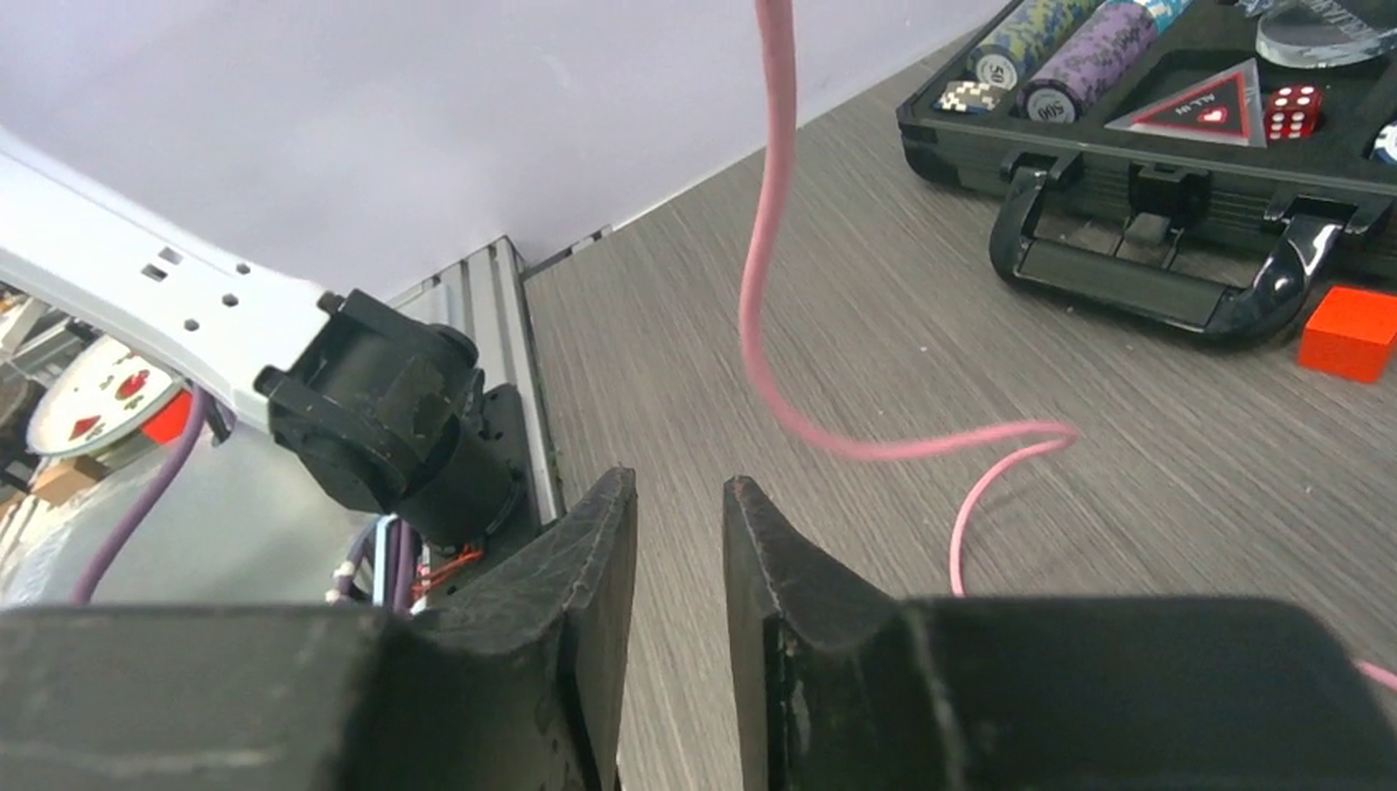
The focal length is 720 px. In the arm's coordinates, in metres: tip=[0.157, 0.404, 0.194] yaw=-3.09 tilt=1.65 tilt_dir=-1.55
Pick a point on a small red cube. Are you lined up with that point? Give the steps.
Small red cube: at (1292, 106)
Going straight down, the gripper lands at: (859, 763)
Error right in the picture: about 0.246 m
Error up in the picture: about 0.220 m
Picture right, in the arm's axes = (cos(yaw), sin(yaw)) = (cos(-3.09), sin(-3.09)) = (-0.999, -0.052)
Picture up, in the arm's axes = (-sin(yaw), cos(yaw)) = (0.052, -0.999)
Move = error right * picture right + error up * picture up = 0.246 * (-0.999, -0.052) + 0.220 * (0.052, -0.999) = (-0.234, -0.233) m
Goal = tip + move = (0.157, 0.404) + (-0.234, -0.233) = (-0.077, 0.171) m
Length of the move = sqrt((-0.234)^2 + (-0.233)^2) = 0.330 m
Lined up (within 0.02 m)? 0.330 >= 0.02, so no
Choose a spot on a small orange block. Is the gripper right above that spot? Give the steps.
Small orange block: at (1351, 328)
Going straight down, the gripper lands at: (859, 763)
Error right in the picture: about 0.218 m
Error up in the picture: about 0.119 m
Picture right, in the arm's axes = (cos(yaw), sin(yaw)) = (cos(-3.09), sin(-3.09)) = (-0.999, -0.052)
Picture up, in the arm's axes = (-sin(yaw), cos(yaw)) = (0.052, -0.999)
Move = error right * picture right + error up * picture up = 0.218 * (-0.999, -0.052) + 0.119 * (0.052, -0.999) = (-0.212, -0.130) m
Goal = tip + move = (0.157, 0.404) + (-0.212, -0.130) = (-0.055, 0.274) m
Length of the move = sqrt((-0.212)^2 + (-0.130)^2) = 0.249 m
Lined up (within 0.02 m)? 0.249 >= 0.02, so no
